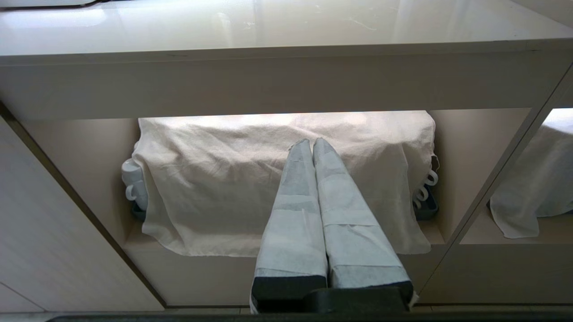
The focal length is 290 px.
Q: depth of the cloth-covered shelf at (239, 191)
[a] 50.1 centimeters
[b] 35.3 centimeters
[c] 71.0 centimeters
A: [c]
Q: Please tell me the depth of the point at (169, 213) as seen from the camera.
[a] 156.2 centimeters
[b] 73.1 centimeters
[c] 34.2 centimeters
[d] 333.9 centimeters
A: [b]
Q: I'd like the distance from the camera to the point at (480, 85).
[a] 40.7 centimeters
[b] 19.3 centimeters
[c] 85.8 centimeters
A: [a]
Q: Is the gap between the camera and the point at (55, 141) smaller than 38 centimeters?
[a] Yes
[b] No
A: [b]
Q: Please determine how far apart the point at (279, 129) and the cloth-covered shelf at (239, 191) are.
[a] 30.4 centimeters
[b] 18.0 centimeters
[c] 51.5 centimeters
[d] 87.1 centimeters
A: [b]
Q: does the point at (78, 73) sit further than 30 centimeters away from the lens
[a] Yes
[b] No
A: [a]
